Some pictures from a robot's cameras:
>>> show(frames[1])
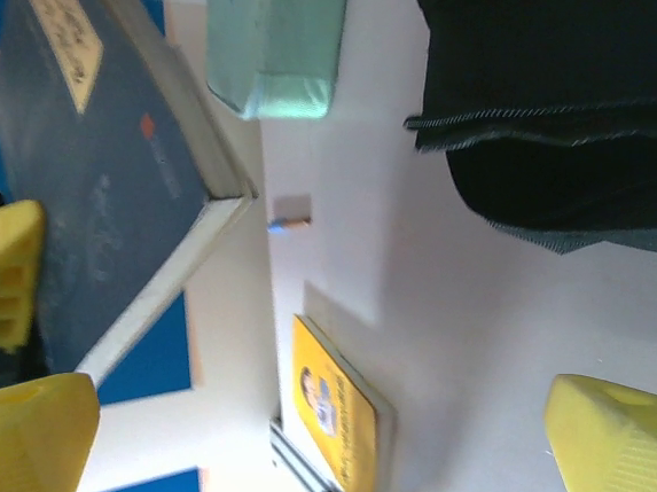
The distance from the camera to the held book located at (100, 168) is 5.7 inches.
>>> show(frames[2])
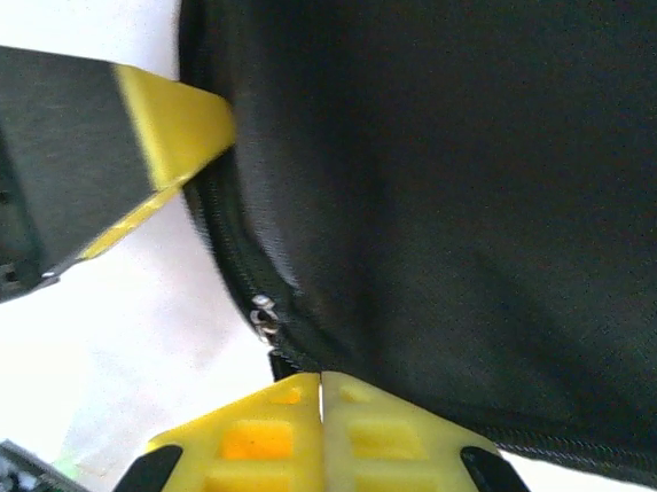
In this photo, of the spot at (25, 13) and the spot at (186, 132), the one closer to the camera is the spot at (186, 132).
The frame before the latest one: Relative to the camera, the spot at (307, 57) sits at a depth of 17.2 inches.
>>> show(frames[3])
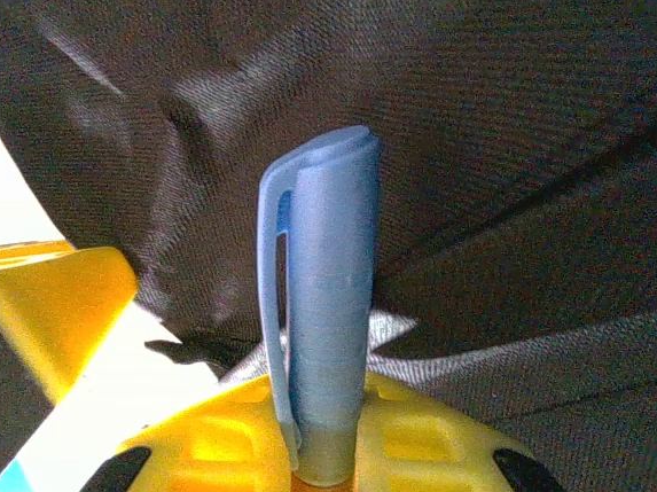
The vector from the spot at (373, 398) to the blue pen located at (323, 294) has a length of 1.0 inches.
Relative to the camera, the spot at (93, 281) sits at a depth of 4.6 inches.
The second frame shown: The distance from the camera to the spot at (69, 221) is 4.6 inches.
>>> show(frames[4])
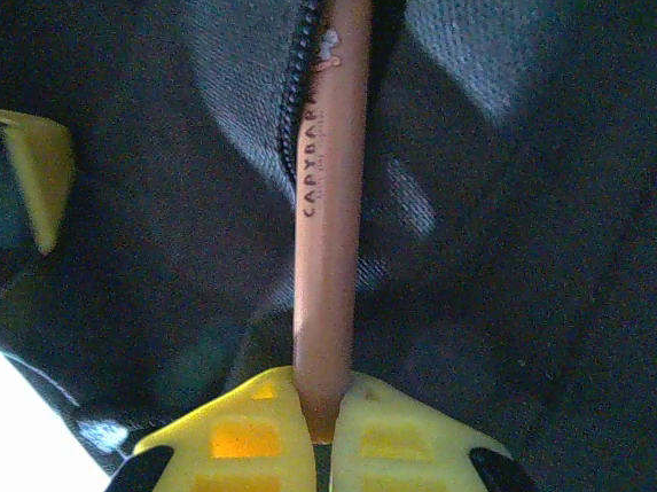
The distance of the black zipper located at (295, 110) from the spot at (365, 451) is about 2.2 inches.
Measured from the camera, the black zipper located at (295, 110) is 3.0 inches away.
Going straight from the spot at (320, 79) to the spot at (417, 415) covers 2.2 inches.
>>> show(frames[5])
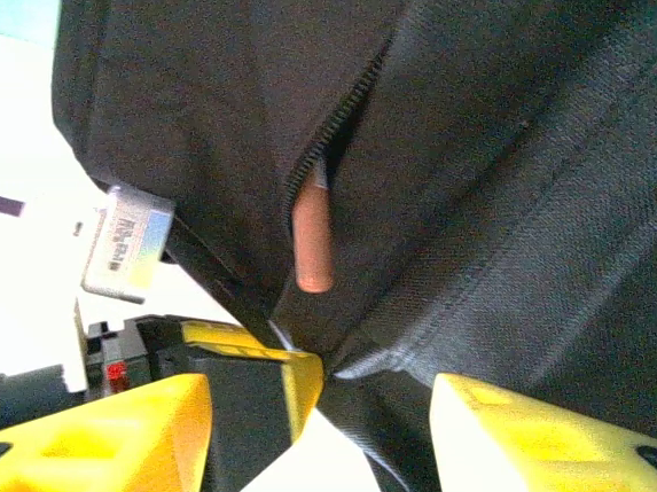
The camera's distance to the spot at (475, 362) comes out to 6.0 inches.
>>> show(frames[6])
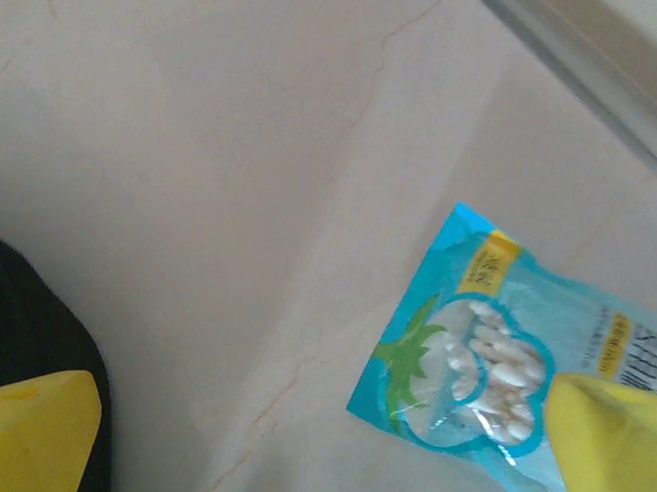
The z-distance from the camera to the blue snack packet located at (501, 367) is 6.4 inches.
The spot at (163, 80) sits 10.2 inches from the camera.
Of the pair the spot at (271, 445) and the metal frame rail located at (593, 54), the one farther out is the metal frame rail located at (593, 54).
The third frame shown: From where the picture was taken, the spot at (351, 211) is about 2.5 inches away.
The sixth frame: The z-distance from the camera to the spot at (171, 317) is 7.7 inches.
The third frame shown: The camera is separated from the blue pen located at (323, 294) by 2.6 inches.
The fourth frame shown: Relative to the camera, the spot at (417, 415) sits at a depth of 2.9 inches.
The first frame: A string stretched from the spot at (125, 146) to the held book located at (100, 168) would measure 0.8 inches.
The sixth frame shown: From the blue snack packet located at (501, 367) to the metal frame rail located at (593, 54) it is 7.5 inches.
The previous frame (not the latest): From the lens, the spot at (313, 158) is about 5.4 inches away.
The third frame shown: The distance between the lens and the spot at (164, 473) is 2.3 inches.
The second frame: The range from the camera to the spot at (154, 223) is 11.6 inches.
